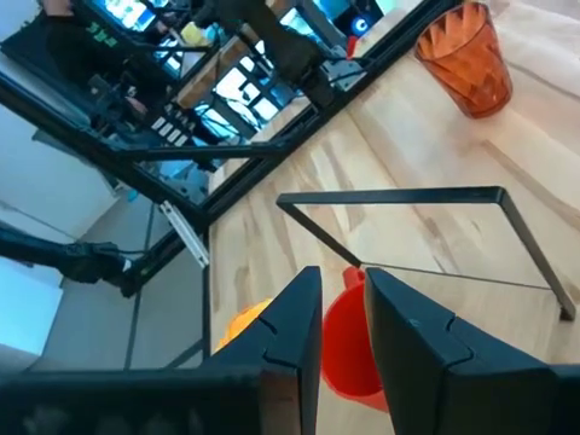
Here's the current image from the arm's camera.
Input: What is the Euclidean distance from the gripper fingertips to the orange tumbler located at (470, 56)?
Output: Around 42 centimeters to the orange tumbler located at (470, 56).
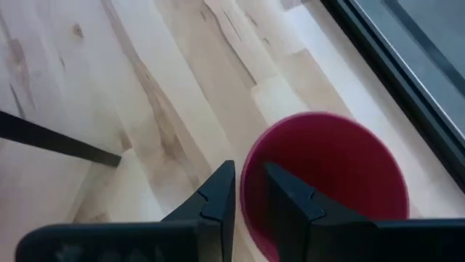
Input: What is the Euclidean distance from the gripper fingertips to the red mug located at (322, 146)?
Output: Around 5 centimeters to the red mug located at (322, 146).
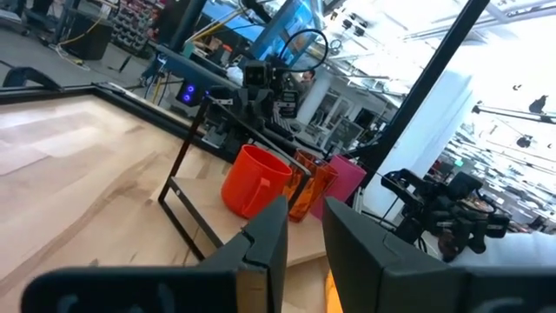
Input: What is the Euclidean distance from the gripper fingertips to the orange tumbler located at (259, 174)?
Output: Around 28 centimeters to the orange tumbler located at (259, 174).
